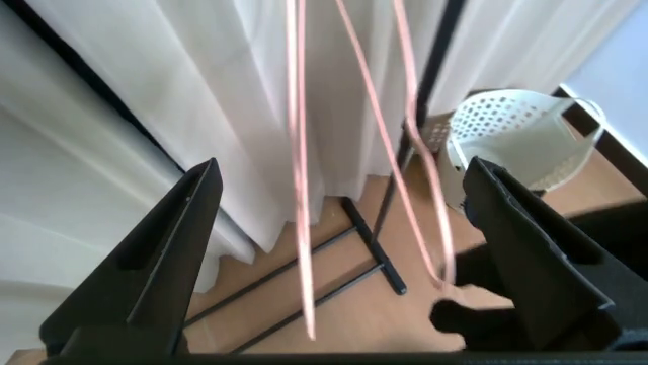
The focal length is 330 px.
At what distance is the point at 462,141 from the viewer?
4.472 feet

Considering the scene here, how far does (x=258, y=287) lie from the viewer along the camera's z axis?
3.981 feet

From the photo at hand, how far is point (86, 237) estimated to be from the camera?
0.612m

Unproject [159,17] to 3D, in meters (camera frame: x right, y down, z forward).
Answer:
(-0.205, -0.209, 0.422)

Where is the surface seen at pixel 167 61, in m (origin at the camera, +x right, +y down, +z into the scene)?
(-0.212, -0.167, 0.459)

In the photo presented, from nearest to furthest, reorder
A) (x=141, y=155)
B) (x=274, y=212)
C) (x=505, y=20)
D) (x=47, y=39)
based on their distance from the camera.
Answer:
(x=47, y=39) → (x=141, y=155) → (x=505, y=20) → (x=274, y=212)

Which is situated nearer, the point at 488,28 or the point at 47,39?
the point at 47,39

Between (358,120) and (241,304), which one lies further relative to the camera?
(241,304)

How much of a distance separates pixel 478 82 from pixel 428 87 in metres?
0.754

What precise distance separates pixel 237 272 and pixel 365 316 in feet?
1.610

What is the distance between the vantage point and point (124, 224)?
0.701m

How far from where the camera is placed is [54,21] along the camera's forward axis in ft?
1.025

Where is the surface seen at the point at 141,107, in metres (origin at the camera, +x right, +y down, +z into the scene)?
(-0.238, -0.098, 0.440)

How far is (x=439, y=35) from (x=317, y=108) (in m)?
0.449

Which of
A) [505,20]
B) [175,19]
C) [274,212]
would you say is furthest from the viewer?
[274,212]

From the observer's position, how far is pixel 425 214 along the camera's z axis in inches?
51.09

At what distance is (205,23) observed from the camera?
43.9 cm

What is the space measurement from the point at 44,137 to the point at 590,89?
5.553ft

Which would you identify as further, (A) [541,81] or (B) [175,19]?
(A) [541,81]

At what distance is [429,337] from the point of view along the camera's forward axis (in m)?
1.110

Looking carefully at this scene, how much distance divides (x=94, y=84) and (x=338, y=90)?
0.448 m

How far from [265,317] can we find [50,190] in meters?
0.832

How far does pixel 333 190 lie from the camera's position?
1247 mm
